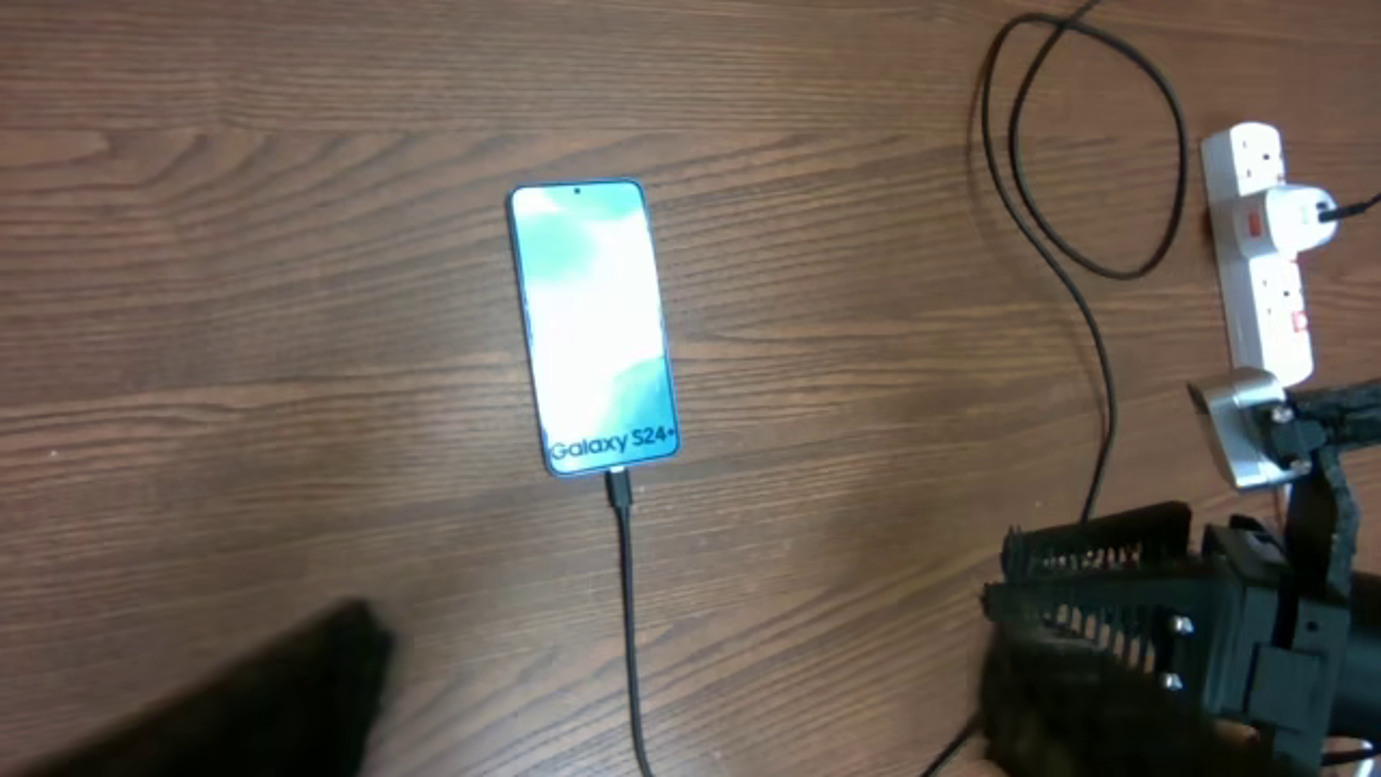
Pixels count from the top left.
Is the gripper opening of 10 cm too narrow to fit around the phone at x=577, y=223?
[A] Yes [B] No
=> B
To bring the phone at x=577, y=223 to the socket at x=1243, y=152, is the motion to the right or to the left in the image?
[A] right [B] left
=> A
